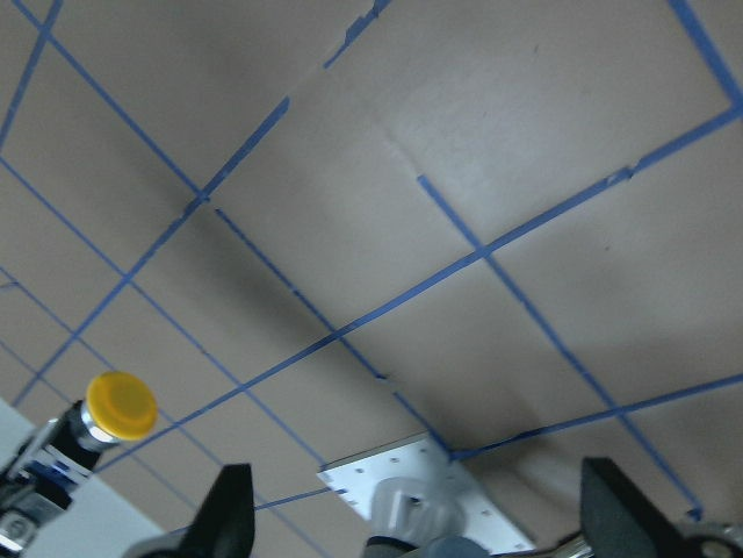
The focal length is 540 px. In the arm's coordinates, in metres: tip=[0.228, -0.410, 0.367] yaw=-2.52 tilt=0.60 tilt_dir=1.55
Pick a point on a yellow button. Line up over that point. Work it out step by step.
Yellow button: pixel (122, 405)
Where the gripper would land: (555, 115)
Error right in the image ≈ -0.230 m
Error up in the image ≈ -0.129 m
Image right, in the arm's axes = (cos(yaw), sin(yaw)) = (cos(-2.52), sin(-2.52)) = (-0.813, -0.582)
Image up, in the arm's axes = (-sin(yaw), cos(yaw)) = (0.582, -0.813)
Move = error right · image right + error up · image up = -0.230 · (-0.813, -0.582) + (-0.129) · (0.582, -0.813) = (0.112, 0.239) m
Goal = tip + move = (0.228, -0.410) + (0.112, 0.239) = (0.340, -0.171) m
Length of the move = √(0.112² + 0.239²) = 0.264 m
Lined up already (within 0.02 m)? 0.264 ≥ 0.02, so no
